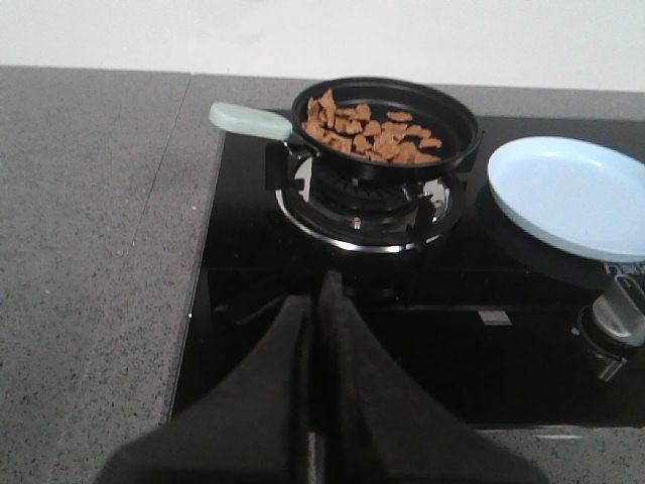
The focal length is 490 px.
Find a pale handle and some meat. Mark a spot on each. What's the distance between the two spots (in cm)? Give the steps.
Pale handle: at (248, 119), depth ≈ 35.6 cm
Meat: at (367, 130), depth ≈ 44.5 cm
Difference across the image ≈ 9.4 cm
Depth difference = 44.5 - 35.6 = 8.9 cm
Distance = sqrt(difference across the image^2 + depth difference^2) = sqrt(9.4^2 + 8.9^2) = 12.9 cm
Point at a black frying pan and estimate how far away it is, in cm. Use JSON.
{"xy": [388, 132], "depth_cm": 43.5}
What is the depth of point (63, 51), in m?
0.652
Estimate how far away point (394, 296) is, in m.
0.385
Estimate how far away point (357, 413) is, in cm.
7.2
